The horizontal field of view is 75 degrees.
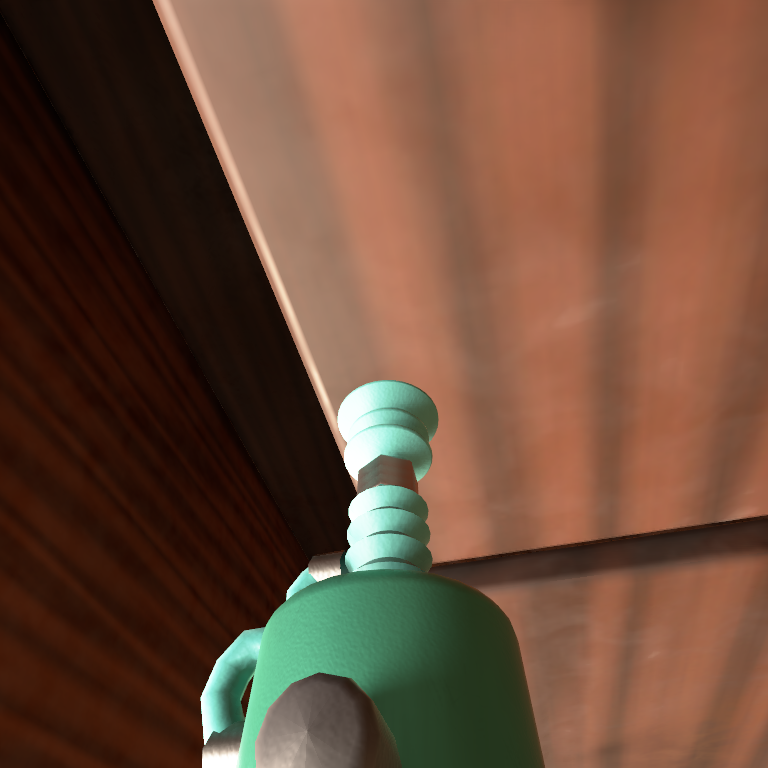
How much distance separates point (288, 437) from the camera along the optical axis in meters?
1.131

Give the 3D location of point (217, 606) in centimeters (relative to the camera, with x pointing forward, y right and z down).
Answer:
(92.0, -30.5, 40.7)

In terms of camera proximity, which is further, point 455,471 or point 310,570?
point 455,471

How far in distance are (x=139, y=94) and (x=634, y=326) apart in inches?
32.77

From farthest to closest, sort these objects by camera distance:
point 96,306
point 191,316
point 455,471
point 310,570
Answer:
point 191,316
point 96,306
point 455,471
point 310,570

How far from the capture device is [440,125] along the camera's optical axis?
0.126 metres

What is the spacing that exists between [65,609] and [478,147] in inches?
27.75

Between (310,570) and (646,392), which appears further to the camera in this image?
(646,392)

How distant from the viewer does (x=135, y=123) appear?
0.760 metres

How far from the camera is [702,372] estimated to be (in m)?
0.170

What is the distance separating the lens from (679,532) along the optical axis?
0.776ft

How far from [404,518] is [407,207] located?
86 mm

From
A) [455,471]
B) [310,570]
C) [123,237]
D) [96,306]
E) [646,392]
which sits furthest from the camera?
[123,237]

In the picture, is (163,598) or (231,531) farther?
(231,531)

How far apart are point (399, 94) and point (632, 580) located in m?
0.220

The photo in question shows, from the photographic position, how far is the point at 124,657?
0.677 metres

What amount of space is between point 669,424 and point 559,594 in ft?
0.329

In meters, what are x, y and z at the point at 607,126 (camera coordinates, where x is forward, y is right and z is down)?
(0.126, 0.056, -0.065)

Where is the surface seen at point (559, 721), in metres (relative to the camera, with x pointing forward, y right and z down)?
(0.317, 0.111, 0.213)

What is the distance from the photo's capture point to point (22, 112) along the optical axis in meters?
0.691

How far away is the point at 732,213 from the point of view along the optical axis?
138 millimetres

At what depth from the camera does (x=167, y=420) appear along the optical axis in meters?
0.882
